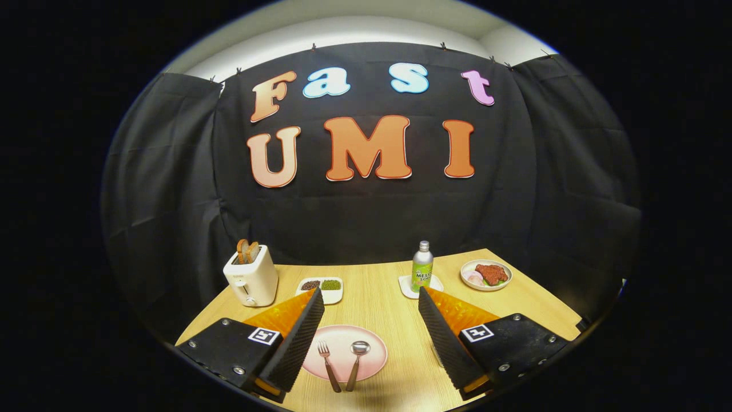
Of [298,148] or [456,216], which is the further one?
[456,216]

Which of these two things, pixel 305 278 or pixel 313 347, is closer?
pixel 313 347

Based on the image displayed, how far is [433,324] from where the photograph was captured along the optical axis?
0.307 feet

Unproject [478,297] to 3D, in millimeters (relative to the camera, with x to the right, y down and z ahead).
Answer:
(327, 291, 444)

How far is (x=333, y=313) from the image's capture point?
0.45 metres

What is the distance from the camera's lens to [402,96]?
2.266 ft

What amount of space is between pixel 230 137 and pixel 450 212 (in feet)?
4.02

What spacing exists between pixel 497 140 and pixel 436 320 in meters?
1.01

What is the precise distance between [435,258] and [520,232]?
602 mm

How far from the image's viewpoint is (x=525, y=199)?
2.562 ft

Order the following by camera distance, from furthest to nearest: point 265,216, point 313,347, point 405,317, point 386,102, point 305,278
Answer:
point 265,216 → point 386,102 → point 305,278 → point 405,317 → point 313,347

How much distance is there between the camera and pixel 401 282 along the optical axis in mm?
581

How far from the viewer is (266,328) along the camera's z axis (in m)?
0.07

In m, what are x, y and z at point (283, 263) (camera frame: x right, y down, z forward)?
(-0.450, 0.294, 0.866)

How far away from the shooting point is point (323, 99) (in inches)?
27.34

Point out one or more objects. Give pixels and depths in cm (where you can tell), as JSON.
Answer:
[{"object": "green bottle", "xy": [422, 267], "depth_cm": 48.5}, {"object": "wooden table", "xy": [377, 303], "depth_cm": 49.3}, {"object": "white toaster", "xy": [250, 279], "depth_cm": 40.6}, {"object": "fork", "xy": [328, 364]}, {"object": "pink plate", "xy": [374, 355]}]

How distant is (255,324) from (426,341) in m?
0.41

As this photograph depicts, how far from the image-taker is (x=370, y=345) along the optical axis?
0.32 m
